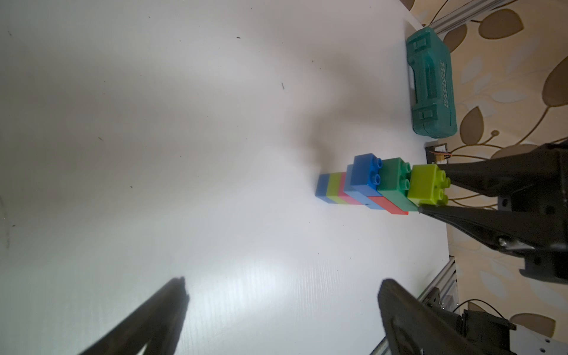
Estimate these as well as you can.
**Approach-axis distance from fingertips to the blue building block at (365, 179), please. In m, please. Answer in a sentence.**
Counting only the direction the gripper points, the blue building block at (365, 179) is ahead of the jaw tips by 0.118 m.

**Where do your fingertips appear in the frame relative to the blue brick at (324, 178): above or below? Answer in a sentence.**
In the frame, the fingertips are below the blue brick at (324, 178).

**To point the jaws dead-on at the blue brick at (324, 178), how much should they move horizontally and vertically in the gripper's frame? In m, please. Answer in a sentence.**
The alignment correction needed for the blue brick at (324, 178) in the tool frame is 0.058 m right and 0.039 m down.

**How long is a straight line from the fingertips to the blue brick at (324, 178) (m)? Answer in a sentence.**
The blue brick at (324, 178) lies roughly 0.196 m from the fingertips.

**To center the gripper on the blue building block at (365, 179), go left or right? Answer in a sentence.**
The blue building block at (365, 179) is positioned to the gripper's right.

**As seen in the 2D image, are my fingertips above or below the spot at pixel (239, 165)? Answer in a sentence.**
The fingertips appear below the spot at pixel (239, 165) in the 2D image.

